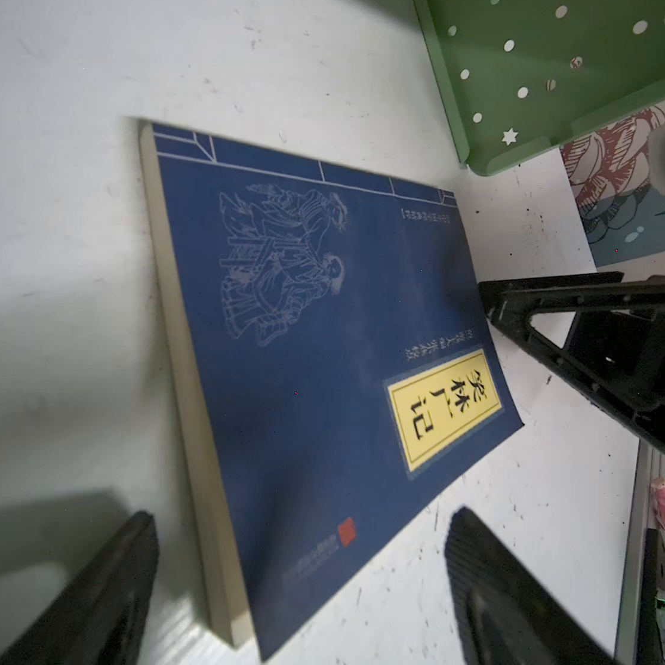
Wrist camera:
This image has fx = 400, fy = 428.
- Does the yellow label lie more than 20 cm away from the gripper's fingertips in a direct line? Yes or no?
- No
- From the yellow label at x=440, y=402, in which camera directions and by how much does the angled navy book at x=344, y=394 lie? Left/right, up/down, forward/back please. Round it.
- Left 5 cm, up 1 cm and back 4 cm
